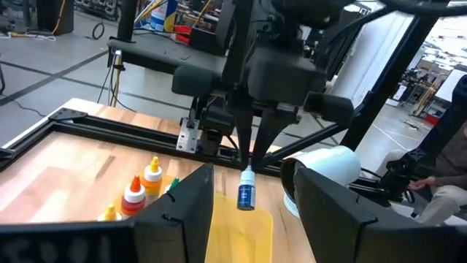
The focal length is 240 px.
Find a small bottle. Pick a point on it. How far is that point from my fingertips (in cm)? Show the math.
Where the fingertips would meet: at (257, 175), depth ≈ 11.0 cm
Small bottle: at (133, 199), depth ≈ 33.8 cm
Ahead = object depth − fingertip depth = 33.8 − 11.0 = 22.8 cm
Right of the fingertips ≈ -15.6 cm
Down from the fingertips ≈ 7.6 cm
Total distance = √(ahead² + right² + down²) = √(22.8² + (-15.6)² + 7.6²) = 28.7 cm
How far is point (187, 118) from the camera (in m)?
0.738
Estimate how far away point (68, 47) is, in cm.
334.7
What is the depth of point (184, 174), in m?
0.556
